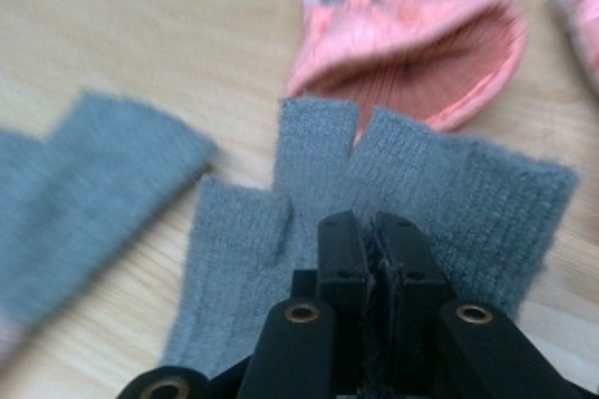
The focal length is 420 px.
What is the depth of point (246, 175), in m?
0.19
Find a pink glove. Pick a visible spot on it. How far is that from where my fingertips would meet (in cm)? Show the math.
Where the fingertips would meet: pixel (354, 254), depth ≈ 11.2 cm
Pink glove: pixel (413, 56), depth ≈ 16.9 cm
Ahead = object depth − fingertip depth = 16.9 − 11.2 = 5.7 cm
Right of the fingertips ≈ 2.8 cm
Down from the fingertips ≈ -7.7 cm
Straight-line distance = √(ahead² + right² + down²) = √(5.7² + 2.8² + (-7.7)²) = 10.0 cm
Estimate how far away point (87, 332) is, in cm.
15.7
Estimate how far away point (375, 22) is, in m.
0.16
